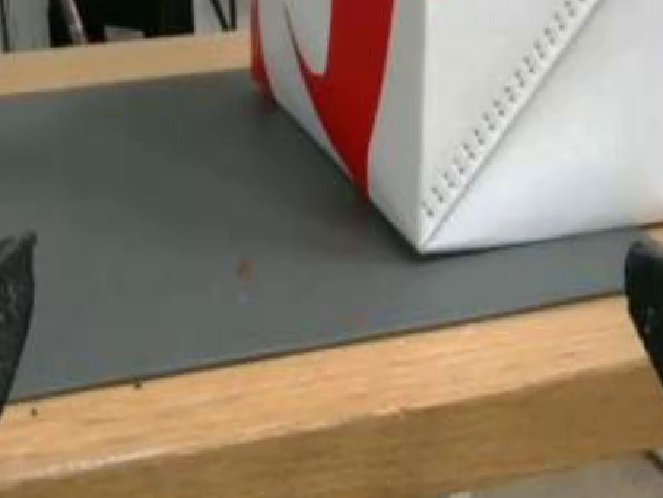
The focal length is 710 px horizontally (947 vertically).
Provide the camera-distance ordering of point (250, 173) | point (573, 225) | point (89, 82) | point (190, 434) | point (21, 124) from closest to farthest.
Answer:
point (190, 434), point (573, 225), point (250, 173), point (21, 124), point (89, 82)

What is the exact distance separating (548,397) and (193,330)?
0.093m

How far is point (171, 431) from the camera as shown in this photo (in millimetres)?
159

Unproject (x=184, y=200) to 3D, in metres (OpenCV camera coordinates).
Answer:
(-0.063, -0.016, 0.298)

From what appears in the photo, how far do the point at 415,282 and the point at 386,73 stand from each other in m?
0.059

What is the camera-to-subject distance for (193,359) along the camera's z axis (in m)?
0.182

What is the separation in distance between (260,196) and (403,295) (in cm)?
10.3

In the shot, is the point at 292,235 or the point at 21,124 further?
the point at 21,124

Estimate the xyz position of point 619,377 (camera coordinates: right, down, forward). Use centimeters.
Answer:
(6.7, 2.3, 17.4)

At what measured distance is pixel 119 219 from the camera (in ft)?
0.921

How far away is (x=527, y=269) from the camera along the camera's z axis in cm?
22.4

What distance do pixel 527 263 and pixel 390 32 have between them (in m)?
0.072

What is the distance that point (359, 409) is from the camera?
16.4 centimetres

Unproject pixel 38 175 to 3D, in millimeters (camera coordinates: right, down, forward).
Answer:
(-148, -28, 343)

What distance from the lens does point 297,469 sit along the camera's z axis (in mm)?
160

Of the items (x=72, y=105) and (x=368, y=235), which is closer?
(x=368, y=235)

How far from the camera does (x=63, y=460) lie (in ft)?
0.494

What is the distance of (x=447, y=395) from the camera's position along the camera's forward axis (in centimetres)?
16.7

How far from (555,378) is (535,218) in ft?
0.249

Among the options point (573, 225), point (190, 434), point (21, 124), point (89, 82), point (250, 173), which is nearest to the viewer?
point (190, 434)

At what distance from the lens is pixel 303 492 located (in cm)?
16.2

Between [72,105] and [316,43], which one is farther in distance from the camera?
[72,105]

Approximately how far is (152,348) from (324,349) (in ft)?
0.152
